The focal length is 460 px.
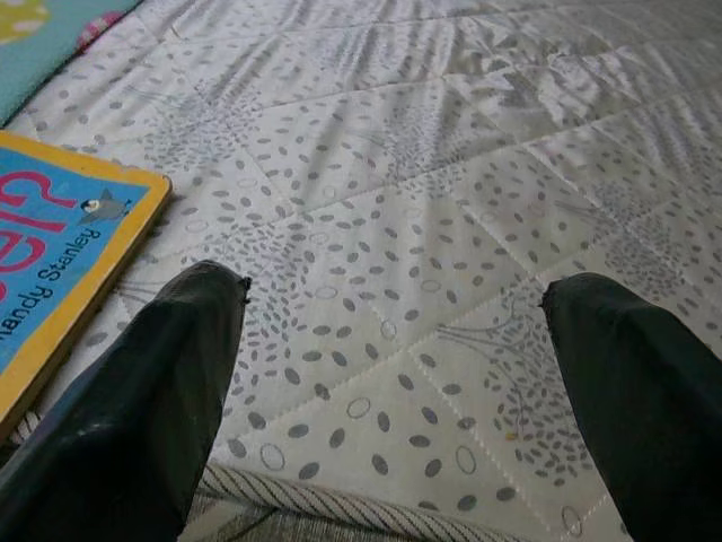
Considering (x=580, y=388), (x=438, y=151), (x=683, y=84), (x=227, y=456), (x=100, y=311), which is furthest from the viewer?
(x=683, y=84)

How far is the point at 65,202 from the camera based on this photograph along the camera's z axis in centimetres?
21.7

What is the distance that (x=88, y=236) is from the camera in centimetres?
20.7

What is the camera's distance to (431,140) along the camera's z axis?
12.79 inches

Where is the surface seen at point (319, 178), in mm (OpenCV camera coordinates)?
(-25, -53, 276)

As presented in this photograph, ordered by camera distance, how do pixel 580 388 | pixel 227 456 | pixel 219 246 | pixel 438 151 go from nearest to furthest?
pixel 580 388 → pixel 227 456 → pixel 219 246 → pixel 438 151

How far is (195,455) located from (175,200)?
0.638 ft

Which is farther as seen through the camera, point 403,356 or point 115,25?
point 115,25

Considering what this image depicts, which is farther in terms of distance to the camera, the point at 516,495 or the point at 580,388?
the point at 516,495

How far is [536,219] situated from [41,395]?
273 millimetres

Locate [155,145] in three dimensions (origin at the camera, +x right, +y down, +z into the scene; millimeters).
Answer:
(-119, -70, 265)

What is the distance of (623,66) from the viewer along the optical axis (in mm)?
494

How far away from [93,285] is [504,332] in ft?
0.624

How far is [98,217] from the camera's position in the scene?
216 mm

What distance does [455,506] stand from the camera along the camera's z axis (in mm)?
175

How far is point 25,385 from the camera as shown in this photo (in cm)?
16.0

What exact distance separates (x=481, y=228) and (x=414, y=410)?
0.128 meters

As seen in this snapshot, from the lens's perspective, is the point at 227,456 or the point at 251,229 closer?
the point at 227,456

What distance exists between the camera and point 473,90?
1.262ft

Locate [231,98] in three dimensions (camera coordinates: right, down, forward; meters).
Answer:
(-0.087, -0.112, 0.307)

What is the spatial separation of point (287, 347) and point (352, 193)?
0.110 metres

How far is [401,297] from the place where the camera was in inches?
9.15

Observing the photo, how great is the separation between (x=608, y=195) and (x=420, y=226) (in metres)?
0.157
